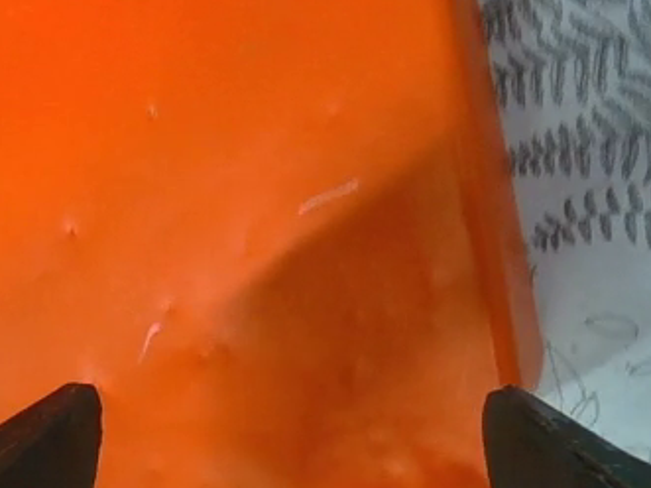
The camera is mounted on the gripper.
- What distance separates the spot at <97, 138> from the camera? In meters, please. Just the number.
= 0.190
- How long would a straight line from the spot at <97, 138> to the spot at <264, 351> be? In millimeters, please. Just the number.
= 60
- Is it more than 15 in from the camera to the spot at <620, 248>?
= No.
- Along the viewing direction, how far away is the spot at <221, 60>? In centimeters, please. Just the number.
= 18.0
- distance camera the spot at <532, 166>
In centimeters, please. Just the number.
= 22.1
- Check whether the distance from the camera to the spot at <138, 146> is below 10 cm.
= No.
